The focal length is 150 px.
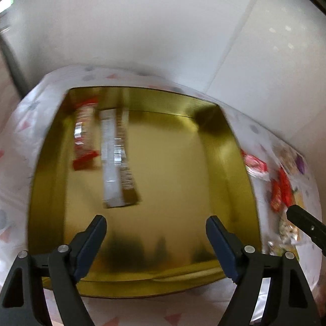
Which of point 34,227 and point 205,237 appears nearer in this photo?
point 34,227

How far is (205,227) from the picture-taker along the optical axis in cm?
21.0

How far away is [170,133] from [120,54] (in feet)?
0.80

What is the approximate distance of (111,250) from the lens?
0.16 meters

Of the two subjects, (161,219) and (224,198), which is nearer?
(161,219)

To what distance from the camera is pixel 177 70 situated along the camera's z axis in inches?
13.19

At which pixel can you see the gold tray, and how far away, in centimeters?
[240, 160], 21.9 centimeters

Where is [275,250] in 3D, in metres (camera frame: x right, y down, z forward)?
(0.228, 0.168, 0.211)

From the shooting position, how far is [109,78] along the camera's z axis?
0.32m

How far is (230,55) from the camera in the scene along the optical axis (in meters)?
0.28

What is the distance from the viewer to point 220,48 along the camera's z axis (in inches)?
10.50

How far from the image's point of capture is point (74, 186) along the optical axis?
7.37 inches

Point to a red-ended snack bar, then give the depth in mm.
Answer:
(84, 136), 203 mm

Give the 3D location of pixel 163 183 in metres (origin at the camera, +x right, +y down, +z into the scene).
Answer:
(0.001, 0.030, 0.226)

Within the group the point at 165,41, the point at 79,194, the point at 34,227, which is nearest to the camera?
the point at 34,227

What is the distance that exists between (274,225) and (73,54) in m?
0.63

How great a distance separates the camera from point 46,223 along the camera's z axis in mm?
135

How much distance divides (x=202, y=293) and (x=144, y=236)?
0.12 meters

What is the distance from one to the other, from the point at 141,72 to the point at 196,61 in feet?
0.46
